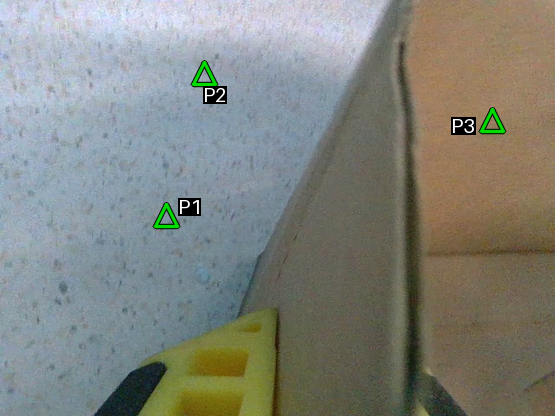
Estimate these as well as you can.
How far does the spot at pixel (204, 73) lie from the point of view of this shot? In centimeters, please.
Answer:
25.2 centimeters.
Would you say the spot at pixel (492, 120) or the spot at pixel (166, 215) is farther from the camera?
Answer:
The spot at pixel (166, 215).
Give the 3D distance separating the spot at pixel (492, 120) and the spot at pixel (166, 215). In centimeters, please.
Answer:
16.0 centimeters.
